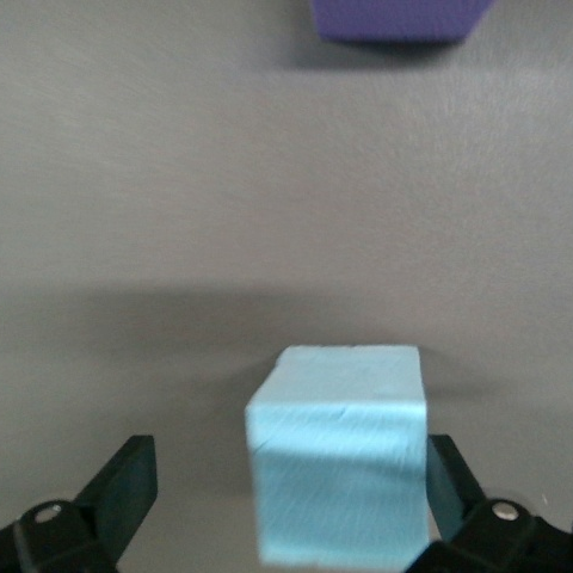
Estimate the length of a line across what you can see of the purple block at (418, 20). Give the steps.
Actual size ≈ 6.2 cm
Edge pixels: (315, 20), (478, 20)
Size in the image = 478 - 315 = 163 px
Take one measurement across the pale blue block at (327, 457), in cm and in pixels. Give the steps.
Actual size ≈ 5.5 cm
Edge pixels: (250, 459), (425, 456)
Size in the image = √((425 - 250)² + (459 - 456)²) = 175 px
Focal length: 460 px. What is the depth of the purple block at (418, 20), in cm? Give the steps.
Distance from the camera = focal length · actual size / size in the image = 460 · 6.2 / 163 = 17.5 cm
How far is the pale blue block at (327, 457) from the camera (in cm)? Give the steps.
Distance from the camera = focal length · actual size / size in the image = 460 · 5.5 / 175 = 14.5 cm
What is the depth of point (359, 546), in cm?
14.8
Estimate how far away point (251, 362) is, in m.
0.215
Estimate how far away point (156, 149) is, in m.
0.202
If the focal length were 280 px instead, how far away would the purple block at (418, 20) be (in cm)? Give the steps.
Distance from the camera = focal length · actual size / size in the image = 280 · 6.2 / 163 = 10.7 cm
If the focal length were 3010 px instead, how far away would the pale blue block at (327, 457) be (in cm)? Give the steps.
Distance from the camera = focal length · actual size / size in the image = 3010 · 5.5 / 175 = 94.6 cm
